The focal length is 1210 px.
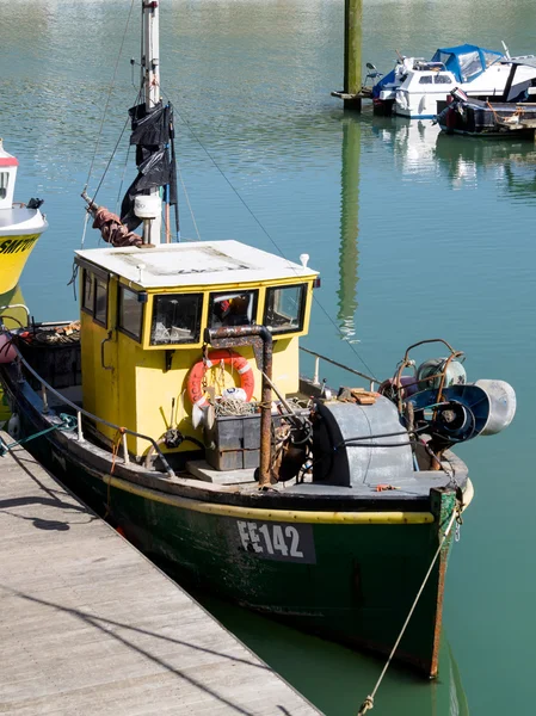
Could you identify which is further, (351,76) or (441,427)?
(351,76)

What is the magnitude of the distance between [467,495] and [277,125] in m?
31.6

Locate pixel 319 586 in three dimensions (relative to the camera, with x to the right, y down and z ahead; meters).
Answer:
(0.42, 1.89, 10.00)

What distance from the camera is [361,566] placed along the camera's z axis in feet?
31.8

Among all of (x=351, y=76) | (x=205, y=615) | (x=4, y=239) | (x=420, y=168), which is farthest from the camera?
(x=351, y=76)

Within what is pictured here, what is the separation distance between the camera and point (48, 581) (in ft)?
32.5

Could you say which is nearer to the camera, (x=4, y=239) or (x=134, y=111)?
(x=134, y=111)

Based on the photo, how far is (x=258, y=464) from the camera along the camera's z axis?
11023 millimetres

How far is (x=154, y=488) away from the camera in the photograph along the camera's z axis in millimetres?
10820

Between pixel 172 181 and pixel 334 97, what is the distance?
1344 inches

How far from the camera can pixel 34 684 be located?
8.39 meters

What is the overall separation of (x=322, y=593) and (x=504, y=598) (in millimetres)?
2294

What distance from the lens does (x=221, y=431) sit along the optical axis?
35.7 ft

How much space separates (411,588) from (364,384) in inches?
280

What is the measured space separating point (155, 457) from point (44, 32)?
62.0 metres

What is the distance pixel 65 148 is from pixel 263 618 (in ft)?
87.2

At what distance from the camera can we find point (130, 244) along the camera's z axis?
549 inches

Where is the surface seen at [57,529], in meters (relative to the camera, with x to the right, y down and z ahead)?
(-1.89, 1.54, 10.90)

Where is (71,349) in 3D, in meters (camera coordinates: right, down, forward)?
(-2.28, -0.10, 14.01)

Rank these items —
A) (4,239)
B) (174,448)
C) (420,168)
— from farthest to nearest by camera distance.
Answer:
1. (420,168)
2. (4,239)
3. (174,448)

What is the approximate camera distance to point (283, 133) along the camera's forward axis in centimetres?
3903

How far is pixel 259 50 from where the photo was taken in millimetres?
60906

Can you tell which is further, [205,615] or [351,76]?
[351,76]
